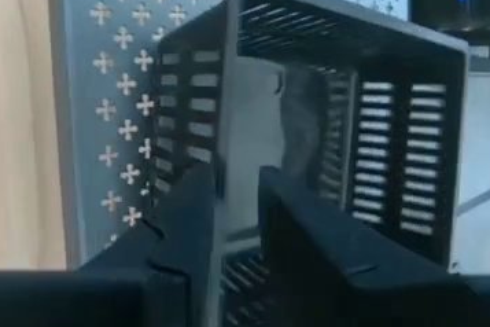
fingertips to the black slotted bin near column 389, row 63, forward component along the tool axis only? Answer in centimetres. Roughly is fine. Around 11 centimetres to go.
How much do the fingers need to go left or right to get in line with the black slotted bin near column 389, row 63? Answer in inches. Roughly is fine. Looks like 3 inches to the right.
